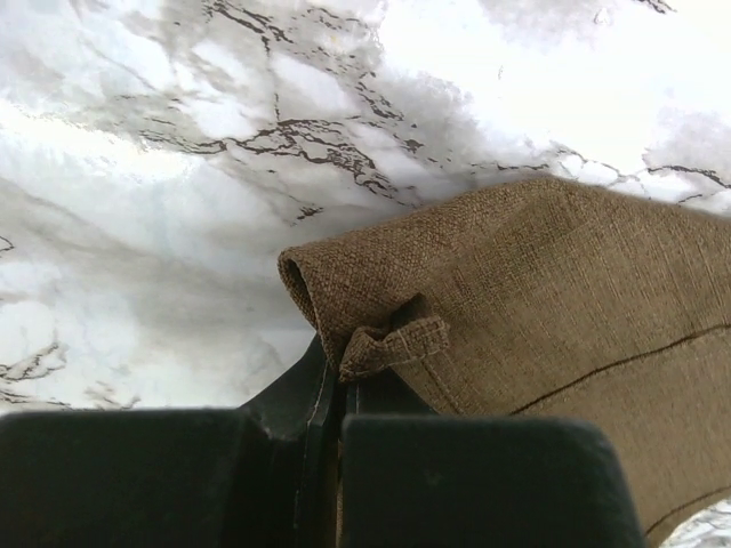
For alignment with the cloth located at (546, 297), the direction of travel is right.
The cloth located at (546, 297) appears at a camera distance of 16.1 centimetres.
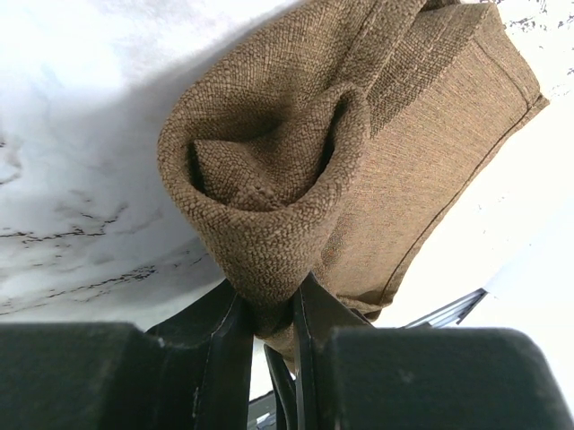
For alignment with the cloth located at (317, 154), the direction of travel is right.
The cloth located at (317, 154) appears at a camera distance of 9.9 centimetres.
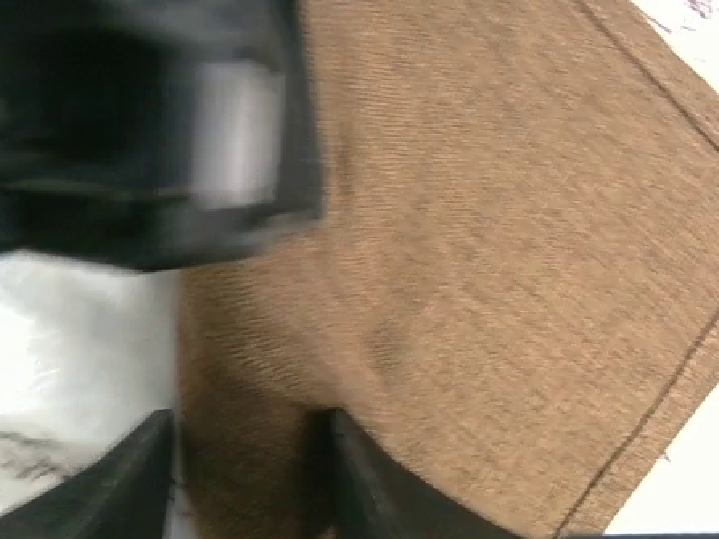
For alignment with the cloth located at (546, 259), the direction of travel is right.
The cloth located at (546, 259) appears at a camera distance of 16.7 centimetres.
